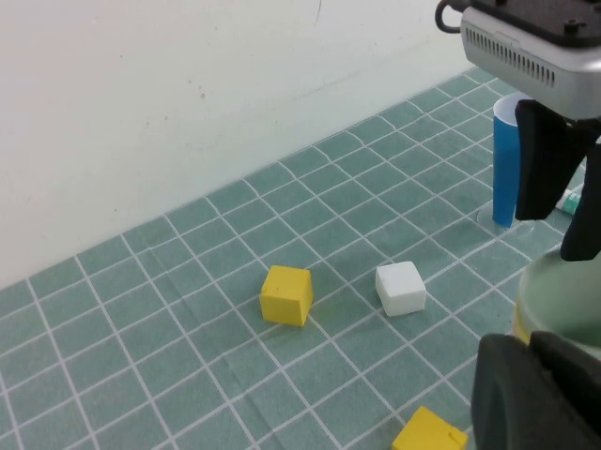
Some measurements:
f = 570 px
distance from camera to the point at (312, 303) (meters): 0.515
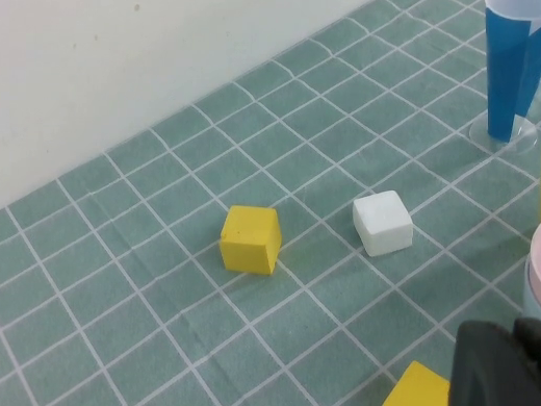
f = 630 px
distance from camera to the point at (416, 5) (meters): 0.709
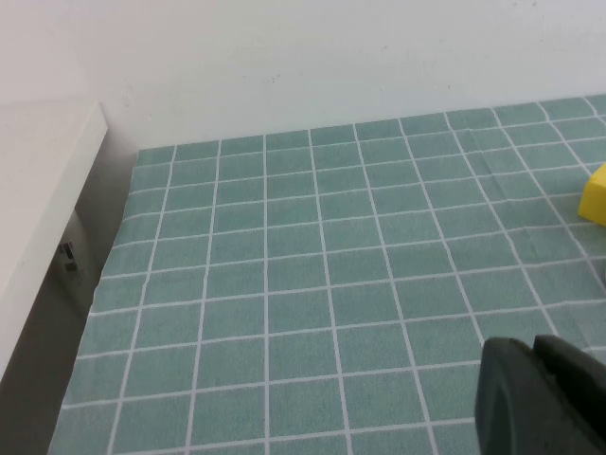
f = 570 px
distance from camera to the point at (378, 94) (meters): 0.619
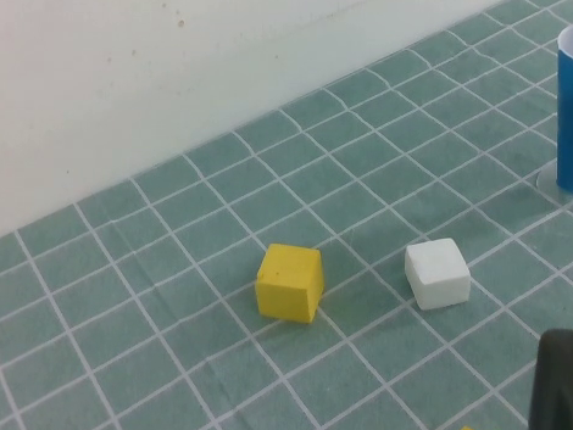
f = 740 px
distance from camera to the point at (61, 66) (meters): 0.554
